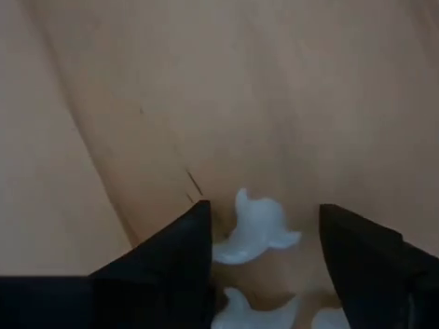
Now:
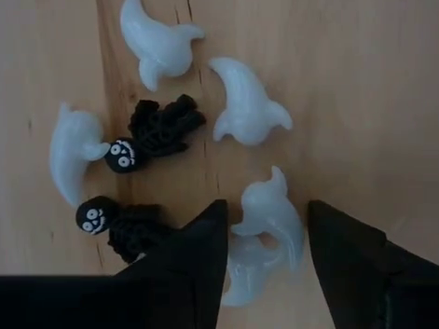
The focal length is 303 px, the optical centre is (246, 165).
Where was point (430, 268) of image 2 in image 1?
on the gripper
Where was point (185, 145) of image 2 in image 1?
moved
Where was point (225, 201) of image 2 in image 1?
on the gripper
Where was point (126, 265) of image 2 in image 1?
on the gripper
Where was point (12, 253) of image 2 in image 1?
out of view
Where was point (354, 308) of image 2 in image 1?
on the gripper
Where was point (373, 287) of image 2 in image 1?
on the gripper
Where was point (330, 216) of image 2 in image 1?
on the gripper
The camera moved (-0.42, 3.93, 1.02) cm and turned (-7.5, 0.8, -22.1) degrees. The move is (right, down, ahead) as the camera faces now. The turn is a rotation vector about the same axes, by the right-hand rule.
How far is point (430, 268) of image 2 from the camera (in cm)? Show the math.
Match in image 1: it moves with the camera, so can't triangulate
Depth by eye: about 6.2 cm
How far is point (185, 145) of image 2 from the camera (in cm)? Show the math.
Match in image 1: it moved, so can't triangulate
Depth by eye: about 9.8 cm
